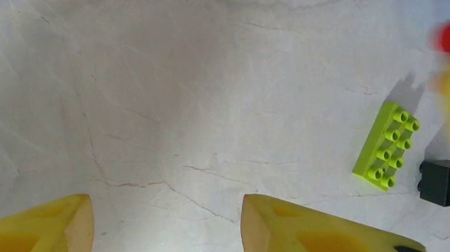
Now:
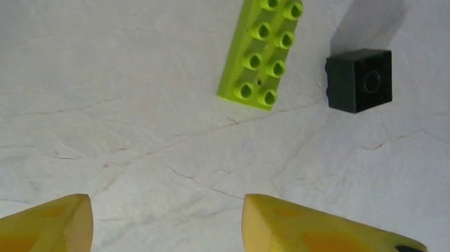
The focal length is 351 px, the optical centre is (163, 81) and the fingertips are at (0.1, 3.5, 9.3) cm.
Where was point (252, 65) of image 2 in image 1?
[384, 157]
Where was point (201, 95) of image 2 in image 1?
[344, 170]
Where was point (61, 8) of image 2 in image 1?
[283, 96]
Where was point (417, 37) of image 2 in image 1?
out of view
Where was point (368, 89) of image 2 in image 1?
out of view
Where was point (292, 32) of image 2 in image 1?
[409, 139]
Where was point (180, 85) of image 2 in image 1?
[333, 161]
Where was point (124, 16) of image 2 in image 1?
[313, 108]
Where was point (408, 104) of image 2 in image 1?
out of view
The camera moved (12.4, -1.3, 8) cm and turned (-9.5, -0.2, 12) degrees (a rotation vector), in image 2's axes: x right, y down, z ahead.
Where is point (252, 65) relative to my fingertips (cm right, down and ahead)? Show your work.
Match in image 1: (384, 157)
Lens distortion: small
Corrected for the turn = (384, 157) rotated by (9.5, 0.2, -12) degrees = (388, 51)
Parallax in x = 388 - 252 = 136 px
Pixels from centre = 388 - 163 = 225 px
Depth = (focal length · move right - pixels from centre · move ahead) / parallax = (351 · 12.4 - 225 · 8) / 136 = (4352.4 - 1800) / 136 = 2552.4 / 136 = 18.8 cm
Right of the camera = (x - centre x) · depth / focal length = (252 - 163) · 18.8 / 351 = 4.8 cm
Down from the camera = (y - centre y) · depth / focal length = (65 - 81) · 18.8 / 351 = -0.9 cm
Offset = (right, down, depth) - fingertips = (4.8, -0.9, 18.8) - (0.1, 3.5, 9.3) = (4.7, -4.4, 9.5) cm
Is that point where the fingertips would close? no
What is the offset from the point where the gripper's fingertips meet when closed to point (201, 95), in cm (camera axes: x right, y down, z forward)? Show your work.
Match in image 1: (344, 170)
Lens distortion: small
Corrected for the turn = (344, 170) rotated by (9.5, 0.2, -12) degrees = (350, 72)
Parallax in x = 350 - 201 = 149 px
Pixels from centre = 350 - 163 = 187 px
Depth = (focal length · move right - pixels from centre · move ahead) / parallax = (351 · 12.4 - 187 · 8) / 149 = (4352.4 - 1496) / 149 = 2856.4 / 149 = 19.2 cm
Right of the camera = (x - centre x) · depth / focal length = (201 - 163) · 19.2 / 351 = 2.1 cm
Down from the camera = (y - centre y) · depth / focal length = (95 - 81) · 19.2 / 351 = 0.8 cm
Offset = (right, down, depth) - fingertips = (2.1, 0.8, 19.2) - (0.1, 3.5, 9.3) = (2.0, -2.7, 9.9) cm
Is that point where the fingertips would close? no
